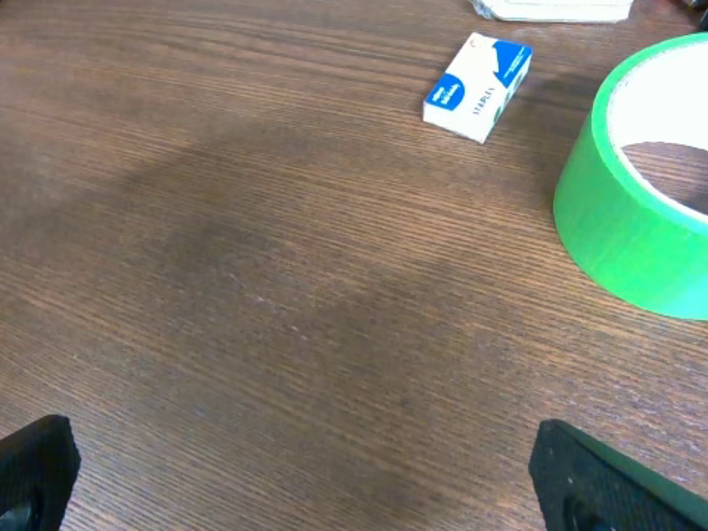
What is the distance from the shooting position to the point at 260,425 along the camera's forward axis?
0.180 m

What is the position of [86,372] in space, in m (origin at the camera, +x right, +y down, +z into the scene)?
(-0.116, 0.046, 0.196)

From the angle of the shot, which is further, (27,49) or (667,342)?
(27,49)

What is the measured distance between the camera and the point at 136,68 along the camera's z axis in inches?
11.21

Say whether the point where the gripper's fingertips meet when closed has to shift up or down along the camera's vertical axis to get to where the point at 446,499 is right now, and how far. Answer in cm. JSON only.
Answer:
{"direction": "down", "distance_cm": 4.4}

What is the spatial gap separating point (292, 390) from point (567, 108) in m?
0.183

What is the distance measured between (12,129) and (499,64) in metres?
0.280

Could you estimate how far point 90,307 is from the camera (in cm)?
21.0

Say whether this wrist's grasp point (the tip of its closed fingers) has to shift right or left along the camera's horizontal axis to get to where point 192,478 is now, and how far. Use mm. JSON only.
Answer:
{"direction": "left", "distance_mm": 50}

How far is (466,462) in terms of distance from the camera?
0.169 metres

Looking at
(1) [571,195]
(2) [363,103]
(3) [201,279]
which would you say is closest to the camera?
(1) [571,195]

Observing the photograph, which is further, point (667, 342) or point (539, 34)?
point (539, 34)

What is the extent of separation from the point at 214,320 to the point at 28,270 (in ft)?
0.350

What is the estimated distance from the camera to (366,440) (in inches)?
6.89

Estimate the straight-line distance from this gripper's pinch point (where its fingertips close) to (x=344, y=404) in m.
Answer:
0.089

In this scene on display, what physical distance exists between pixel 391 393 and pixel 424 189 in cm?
9.4

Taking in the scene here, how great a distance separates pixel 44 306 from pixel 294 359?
12.5cm

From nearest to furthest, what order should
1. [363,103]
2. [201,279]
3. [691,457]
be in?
[691,457] → [201,279] → [363,103]

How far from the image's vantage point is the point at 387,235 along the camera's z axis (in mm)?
214

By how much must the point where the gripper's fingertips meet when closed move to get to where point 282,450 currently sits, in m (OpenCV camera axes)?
(-0.017, 0.034, 0.081)

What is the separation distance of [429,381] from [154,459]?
110 millimetres

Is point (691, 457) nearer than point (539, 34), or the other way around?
point (691, 457)

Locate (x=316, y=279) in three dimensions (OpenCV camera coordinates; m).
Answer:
(-0.017, 0.006, 0.207)

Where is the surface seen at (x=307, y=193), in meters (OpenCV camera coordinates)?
(-0.023, -0.034, 0.228)

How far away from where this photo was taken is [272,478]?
0.562ft

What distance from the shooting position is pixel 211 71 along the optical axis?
0.905 feet

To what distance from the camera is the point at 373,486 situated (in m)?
0.168
